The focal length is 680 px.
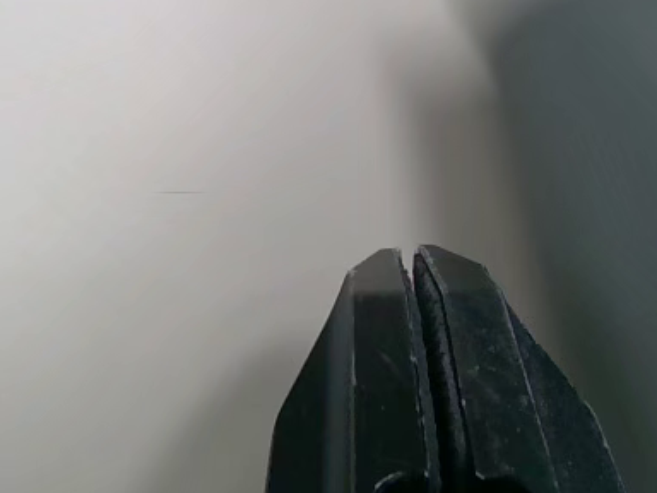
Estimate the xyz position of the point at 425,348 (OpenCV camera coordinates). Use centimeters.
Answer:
(1.0, 1.1, 7.3)

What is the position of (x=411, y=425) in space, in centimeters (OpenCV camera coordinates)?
(0.8, 1.6, 6.2)

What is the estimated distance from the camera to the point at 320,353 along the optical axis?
7.2cm

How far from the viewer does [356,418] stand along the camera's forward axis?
0.207ft

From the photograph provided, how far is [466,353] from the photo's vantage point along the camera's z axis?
2.70 inches

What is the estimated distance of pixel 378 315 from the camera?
0.243 feet

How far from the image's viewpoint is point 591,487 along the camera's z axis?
5.9 centimetres

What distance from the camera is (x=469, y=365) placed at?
0.221 feet

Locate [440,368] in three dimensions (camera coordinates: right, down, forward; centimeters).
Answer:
(1.1, 1.2, 6.9)

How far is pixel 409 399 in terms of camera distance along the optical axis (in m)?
0.065

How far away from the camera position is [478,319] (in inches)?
2.88

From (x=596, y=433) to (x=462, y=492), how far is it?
0.56 inches

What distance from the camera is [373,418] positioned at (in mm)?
63
